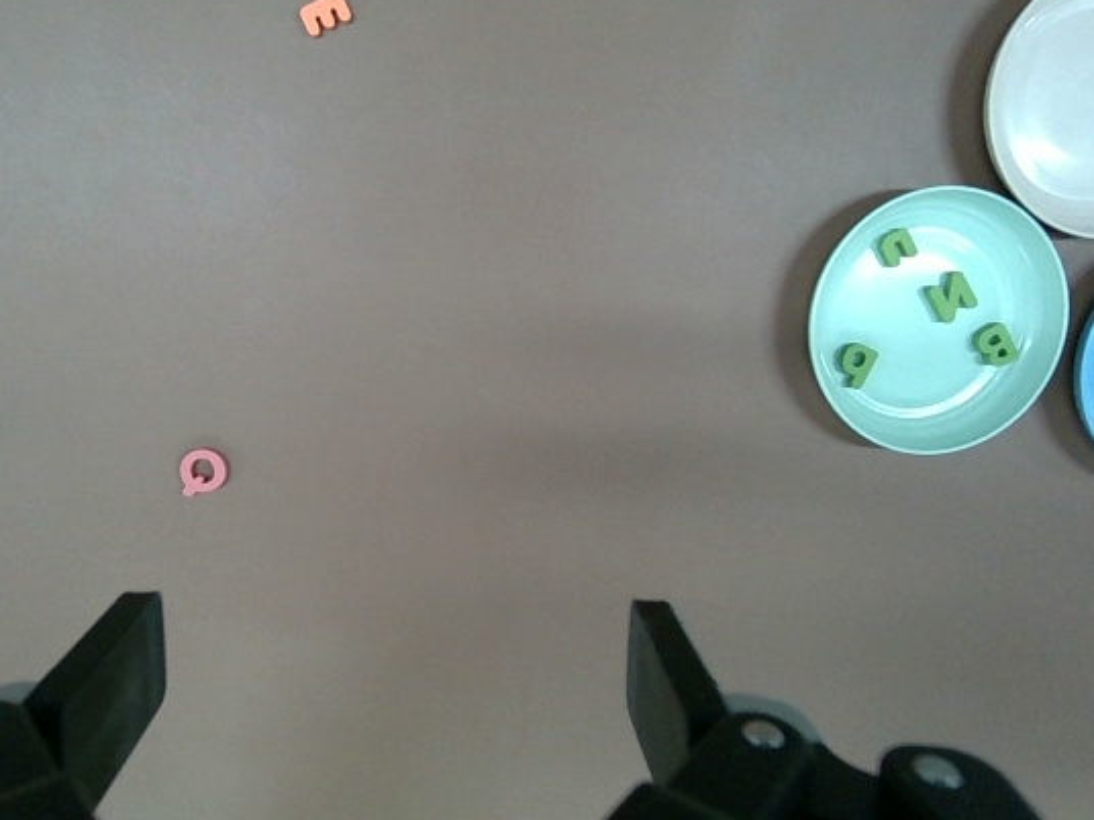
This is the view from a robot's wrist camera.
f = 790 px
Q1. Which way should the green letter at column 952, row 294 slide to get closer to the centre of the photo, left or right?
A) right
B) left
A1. B

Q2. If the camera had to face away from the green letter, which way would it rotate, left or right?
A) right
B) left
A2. B

